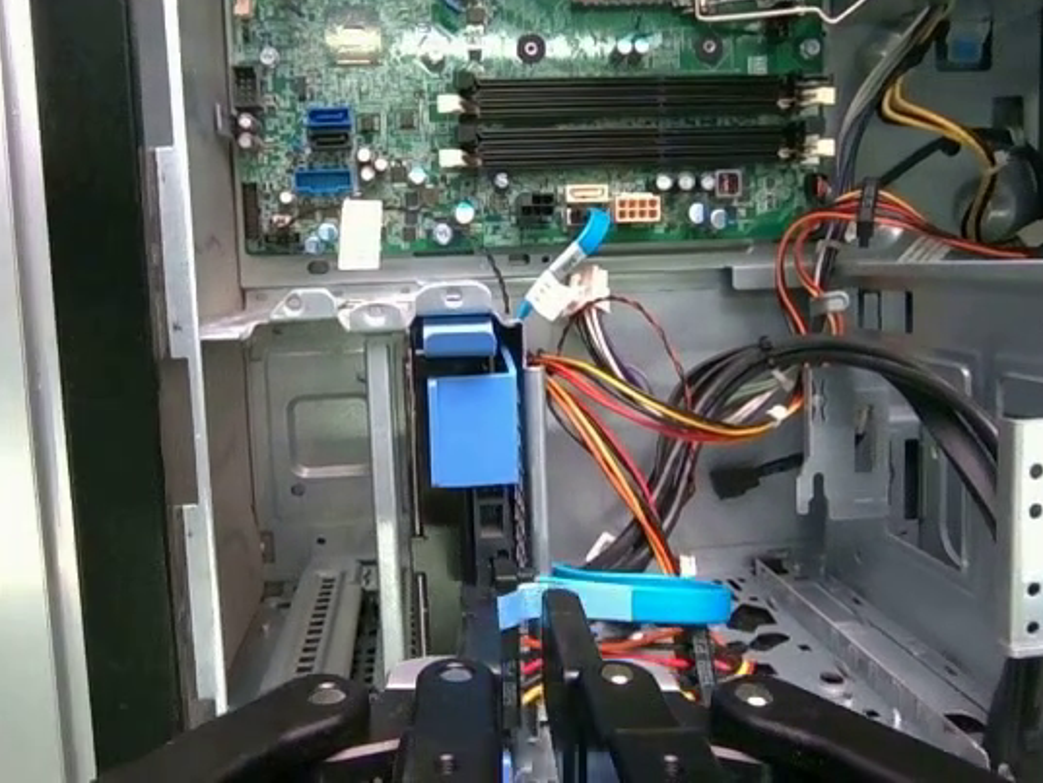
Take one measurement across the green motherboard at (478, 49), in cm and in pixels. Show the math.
Physical size ≈ 24.5 cm
Edge pixels: (232, 54), (823, 43)
Apparent size = √((823 - 232)² + (54 - 43)²) = 591 px
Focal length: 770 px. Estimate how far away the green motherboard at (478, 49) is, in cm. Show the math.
Depth = focal length × physical size / apparent size = 770 × 24.5 / 591 = 31.9 cm
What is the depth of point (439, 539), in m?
0.186
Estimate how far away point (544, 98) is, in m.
0.310
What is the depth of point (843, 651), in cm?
26.8
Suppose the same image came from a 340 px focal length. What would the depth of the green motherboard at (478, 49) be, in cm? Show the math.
Depth = focal length × physical size / apparent size = 340 × 24.5 / 591 = 14.1 cm
